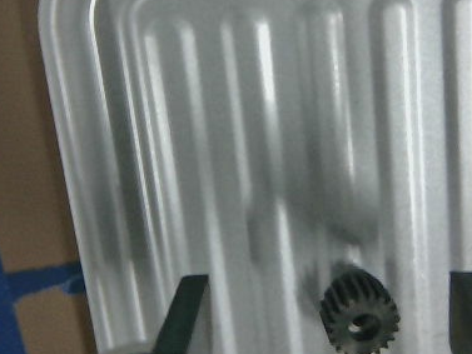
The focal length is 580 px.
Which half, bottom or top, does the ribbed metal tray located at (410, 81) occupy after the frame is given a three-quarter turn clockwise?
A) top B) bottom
A
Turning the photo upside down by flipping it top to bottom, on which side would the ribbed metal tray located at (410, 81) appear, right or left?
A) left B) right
B
